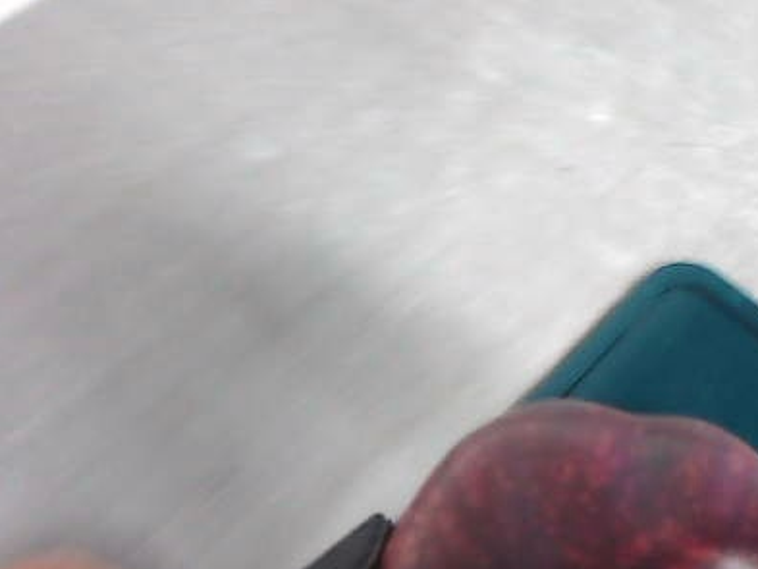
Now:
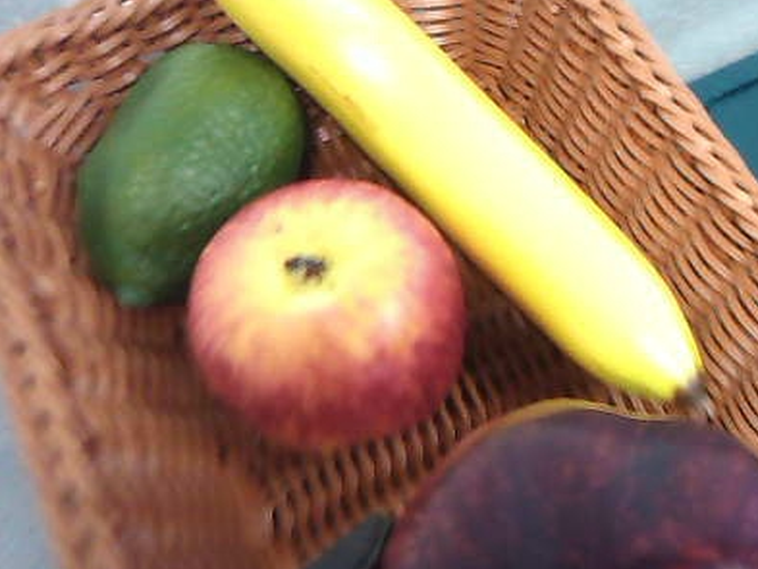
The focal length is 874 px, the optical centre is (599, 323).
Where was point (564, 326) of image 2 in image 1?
out of view
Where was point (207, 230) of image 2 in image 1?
out of view
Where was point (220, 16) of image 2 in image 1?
out of view
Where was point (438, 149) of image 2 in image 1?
out of view
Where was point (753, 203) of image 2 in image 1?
out of view
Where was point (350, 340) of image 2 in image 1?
out of view
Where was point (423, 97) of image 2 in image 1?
out of view
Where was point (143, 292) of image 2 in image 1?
out of view
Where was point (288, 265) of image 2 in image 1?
out of view
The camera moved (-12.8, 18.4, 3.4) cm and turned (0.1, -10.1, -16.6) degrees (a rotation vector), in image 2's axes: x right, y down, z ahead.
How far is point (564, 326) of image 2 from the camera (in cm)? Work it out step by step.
Same point in image 1: out of view, so can't triangulate
Depth by eye ≈ 24.6 cm
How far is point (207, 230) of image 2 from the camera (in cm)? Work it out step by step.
Same point in image 1: out of view, so can't triangulate
Depth by eye ≈ 24.7 cm
